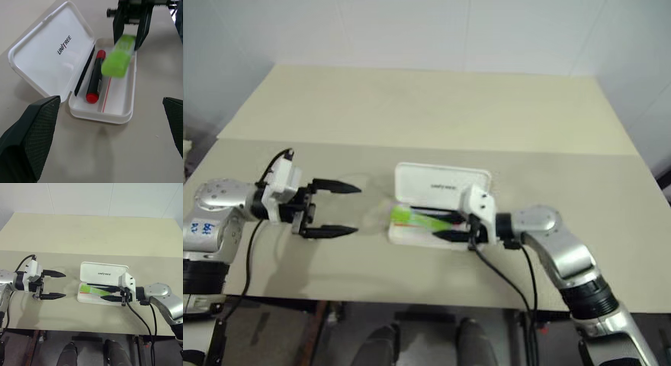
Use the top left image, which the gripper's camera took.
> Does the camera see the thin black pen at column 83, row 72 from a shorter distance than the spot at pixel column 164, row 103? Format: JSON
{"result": false}
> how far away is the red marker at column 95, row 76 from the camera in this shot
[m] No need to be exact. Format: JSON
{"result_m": 0.25}
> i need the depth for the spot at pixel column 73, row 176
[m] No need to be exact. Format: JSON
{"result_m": 0.16}
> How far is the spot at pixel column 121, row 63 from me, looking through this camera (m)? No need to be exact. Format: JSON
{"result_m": 0.17}
